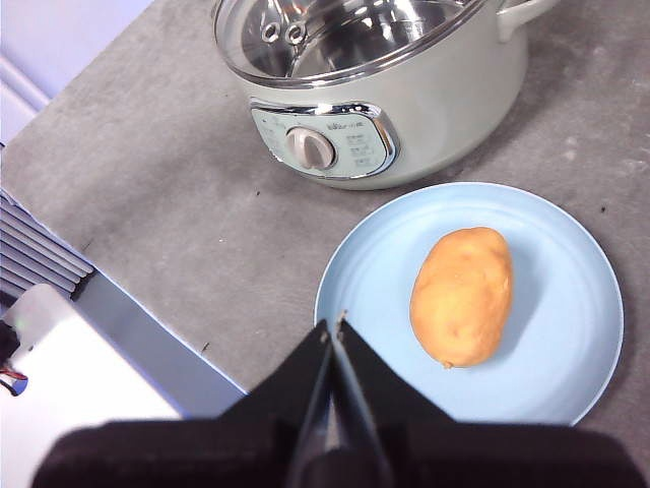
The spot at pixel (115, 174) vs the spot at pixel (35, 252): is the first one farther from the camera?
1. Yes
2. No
2
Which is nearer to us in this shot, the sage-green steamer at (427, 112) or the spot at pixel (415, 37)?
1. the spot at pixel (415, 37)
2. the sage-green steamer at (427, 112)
2
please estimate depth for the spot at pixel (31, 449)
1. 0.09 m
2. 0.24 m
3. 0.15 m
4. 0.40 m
4
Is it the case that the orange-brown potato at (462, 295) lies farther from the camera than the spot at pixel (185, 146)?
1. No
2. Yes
1
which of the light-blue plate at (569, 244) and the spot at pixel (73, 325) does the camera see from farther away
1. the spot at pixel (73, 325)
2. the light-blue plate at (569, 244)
1
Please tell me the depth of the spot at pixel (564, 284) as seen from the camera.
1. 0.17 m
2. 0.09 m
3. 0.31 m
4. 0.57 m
3
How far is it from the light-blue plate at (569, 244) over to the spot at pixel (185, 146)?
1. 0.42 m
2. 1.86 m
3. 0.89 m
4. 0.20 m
1
